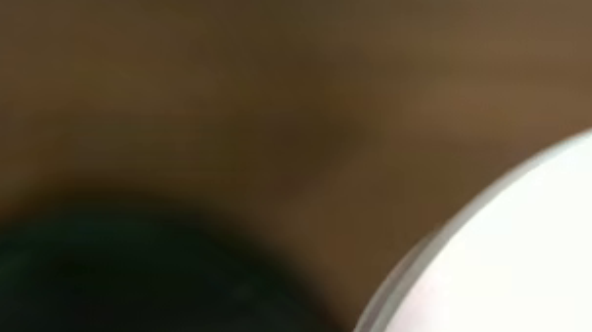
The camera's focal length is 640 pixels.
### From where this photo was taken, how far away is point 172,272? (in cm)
about 35.4 centimeters

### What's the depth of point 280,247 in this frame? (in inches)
about 13.6 inches

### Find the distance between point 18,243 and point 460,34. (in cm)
about 28.3 centimeters

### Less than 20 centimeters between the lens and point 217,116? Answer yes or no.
no

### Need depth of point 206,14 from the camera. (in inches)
about 15.5 inches

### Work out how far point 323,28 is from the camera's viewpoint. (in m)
about 0.373 meters

